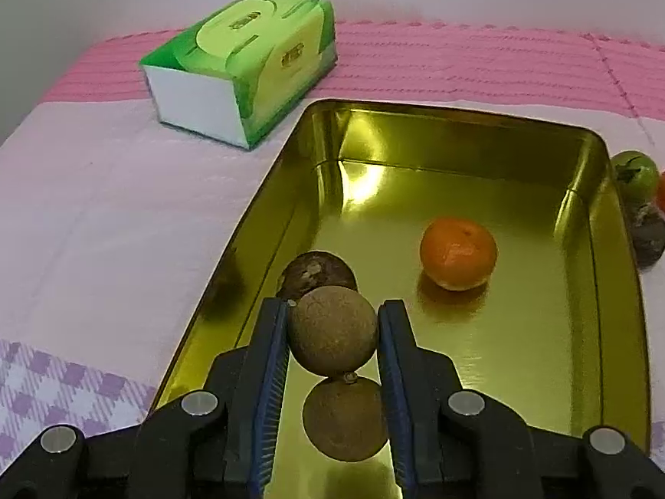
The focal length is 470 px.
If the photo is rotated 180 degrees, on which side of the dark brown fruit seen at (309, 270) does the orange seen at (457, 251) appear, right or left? left
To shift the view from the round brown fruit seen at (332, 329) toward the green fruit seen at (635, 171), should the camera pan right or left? right
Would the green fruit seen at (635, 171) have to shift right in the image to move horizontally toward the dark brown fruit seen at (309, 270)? no
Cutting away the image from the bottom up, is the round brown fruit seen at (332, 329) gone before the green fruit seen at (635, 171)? yes
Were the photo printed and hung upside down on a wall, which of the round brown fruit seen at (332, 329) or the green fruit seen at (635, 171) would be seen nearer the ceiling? the round brown fruit
